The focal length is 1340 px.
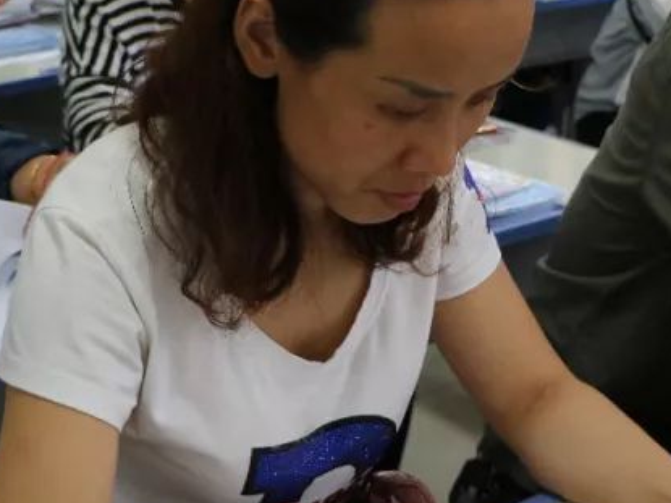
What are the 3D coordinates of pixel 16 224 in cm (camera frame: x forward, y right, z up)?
(174, -41, 4)

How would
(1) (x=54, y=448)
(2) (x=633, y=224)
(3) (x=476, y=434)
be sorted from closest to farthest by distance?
1. (1) (x=54, y=448)
2. (2) (x=633, y=224)
3. (3) (x=476, y=434)

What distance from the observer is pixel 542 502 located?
1186 millimetres

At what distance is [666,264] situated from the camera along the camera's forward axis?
153cm

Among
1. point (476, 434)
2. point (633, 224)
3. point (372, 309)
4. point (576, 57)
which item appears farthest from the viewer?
point (576, 57)

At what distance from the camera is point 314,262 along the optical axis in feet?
3.70

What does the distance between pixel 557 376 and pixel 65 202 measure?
499 millimetres

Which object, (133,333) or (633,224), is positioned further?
(633,224)

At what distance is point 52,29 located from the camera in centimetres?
300

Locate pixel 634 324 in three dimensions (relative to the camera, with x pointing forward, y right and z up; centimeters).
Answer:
(156, 35, -8)

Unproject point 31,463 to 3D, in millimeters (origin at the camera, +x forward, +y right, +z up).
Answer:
(939, -215, -150)

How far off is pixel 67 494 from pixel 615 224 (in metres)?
0.83

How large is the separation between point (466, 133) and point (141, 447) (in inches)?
14.4

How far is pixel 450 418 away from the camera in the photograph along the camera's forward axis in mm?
2873

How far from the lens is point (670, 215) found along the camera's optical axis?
1434 mm

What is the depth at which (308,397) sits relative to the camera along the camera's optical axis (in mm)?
1104

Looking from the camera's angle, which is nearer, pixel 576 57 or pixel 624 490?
pixel 624 490

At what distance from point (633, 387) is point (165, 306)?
751 mm

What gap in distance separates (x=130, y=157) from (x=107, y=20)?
45.0 inches

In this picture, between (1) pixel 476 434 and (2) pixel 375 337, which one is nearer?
(2) pixel 375 337

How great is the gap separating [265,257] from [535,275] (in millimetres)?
747

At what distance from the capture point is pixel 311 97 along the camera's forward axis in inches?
37.8

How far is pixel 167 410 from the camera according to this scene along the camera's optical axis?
1.04 m
